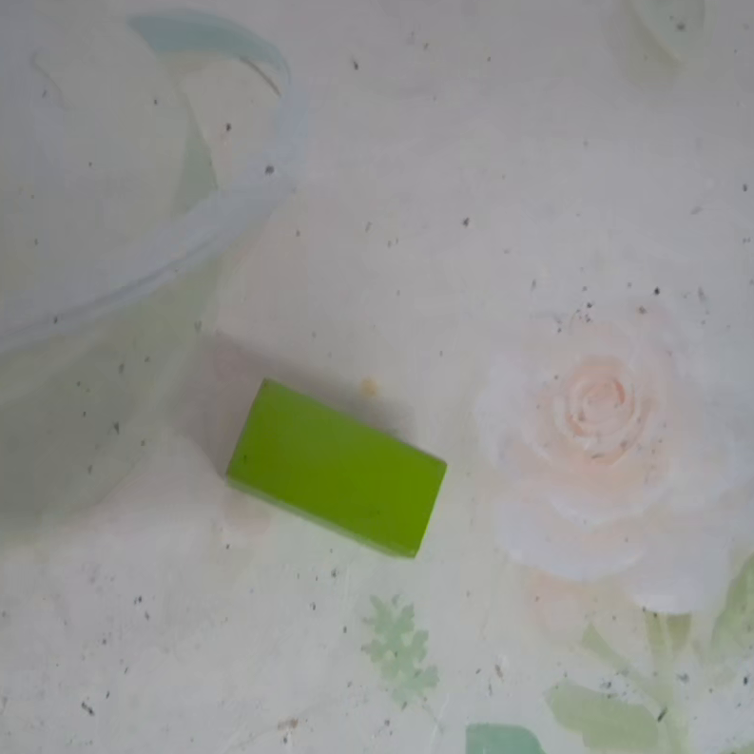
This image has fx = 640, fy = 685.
Ignore everything else; how wide is the green brick at (315, 461) in cm? Number only.
Answer:
3.0
What distance separates the green brick at (315, 461) from the camera in cm? Number only.
Answer:
18.7
Give me a length estimate for the green brick at (315, 461). Use cm. Number only.
Answer:
6.0
